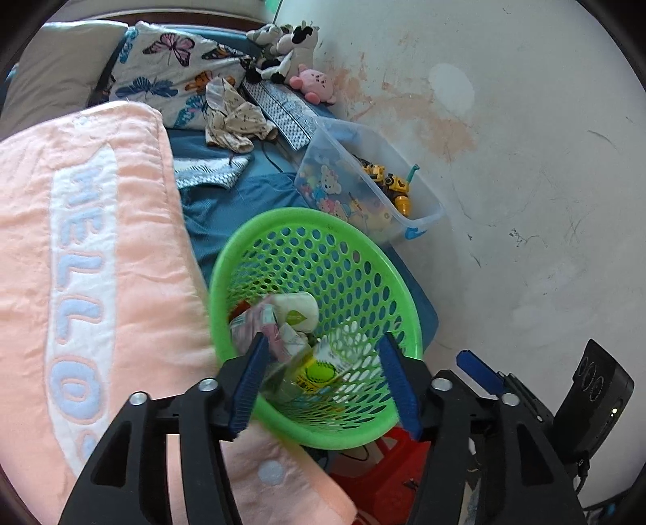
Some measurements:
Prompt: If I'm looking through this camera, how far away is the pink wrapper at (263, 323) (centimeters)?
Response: 30.1 centimeters

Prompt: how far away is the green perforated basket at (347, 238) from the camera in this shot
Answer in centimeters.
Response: 34.0 centimeters

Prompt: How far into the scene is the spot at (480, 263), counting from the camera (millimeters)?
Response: 714 millimeters

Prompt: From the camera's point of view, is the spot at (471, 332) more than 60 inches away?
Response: no

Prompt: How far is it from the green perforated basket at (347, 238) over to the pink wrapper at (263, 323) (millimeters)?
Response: 160 millimeters

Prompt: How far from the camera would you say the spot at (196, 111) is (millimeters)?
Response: 685 millimeters

